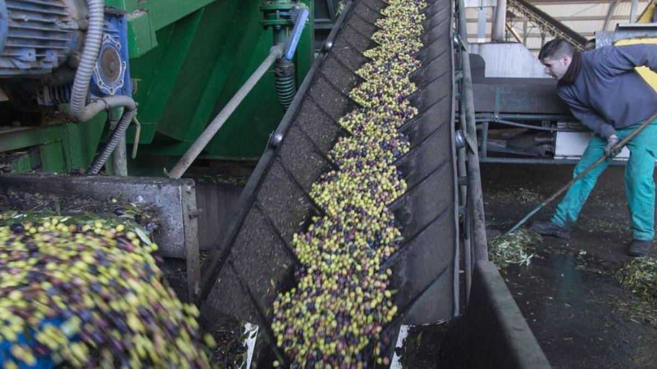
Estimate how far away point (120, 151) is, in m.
2.57
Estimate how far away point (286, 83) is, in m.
3.86
